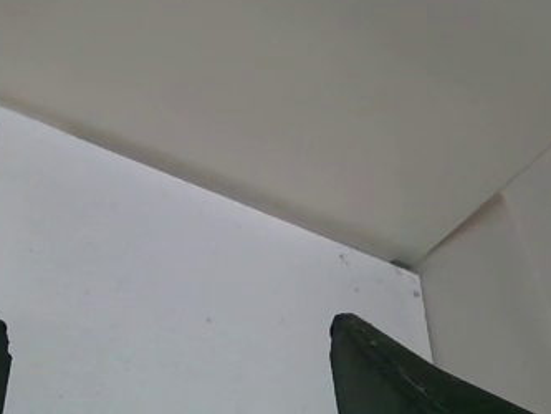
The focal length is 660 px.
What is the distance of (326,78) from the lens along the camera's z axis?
63.4 cm

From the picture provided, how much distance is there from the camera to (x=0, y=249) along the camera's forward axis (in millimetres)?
538

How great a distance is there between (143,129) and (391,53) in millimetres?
255

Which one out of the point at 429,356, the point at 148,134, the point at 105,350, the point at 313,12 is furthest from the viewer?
the point at 429,356

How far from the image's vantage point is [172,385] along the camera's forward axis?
0.54 metres

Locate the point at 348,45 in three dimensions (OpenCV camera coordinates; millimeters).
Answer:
(64, -144, 610)

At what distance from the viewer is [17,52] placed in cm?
60.9

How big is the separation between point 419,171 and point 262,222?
0.573 ft

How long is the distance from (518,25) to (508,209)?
8.01 inches

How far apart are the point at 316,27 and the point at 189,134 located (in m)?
0.17

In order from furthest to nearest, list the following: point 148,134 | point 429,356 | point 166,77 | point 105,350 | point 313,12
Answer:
point 429,356, point 148,134, point 166,77, point 313,12, point 105,350

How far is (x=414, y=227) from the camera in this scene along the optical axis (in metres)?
0.78

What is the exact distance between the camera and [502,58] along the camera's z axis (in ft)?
2.04

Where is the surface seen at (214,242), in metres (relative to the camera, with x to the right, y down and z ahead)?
(-0.064, 0.037, 0.674)

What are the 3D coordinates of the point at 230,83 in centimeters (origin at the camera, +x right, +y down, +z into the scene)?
(-4.4, -11.8, 63.8)

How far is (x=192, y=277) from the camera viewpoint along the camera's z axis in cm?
62.9

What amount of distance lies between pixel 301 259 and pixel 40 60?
341 millimetres

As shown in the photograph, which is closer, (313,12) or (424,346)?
(313,12)

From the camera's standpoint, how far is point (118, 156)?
684 mm

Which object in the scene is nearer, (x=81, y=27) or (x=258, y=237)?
(x=81, y=27)

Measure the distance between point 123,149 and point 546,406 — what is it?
471 mm

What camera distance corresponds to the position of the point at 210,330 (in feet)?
1.96

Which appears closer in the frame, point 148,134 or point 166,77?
point 166,77
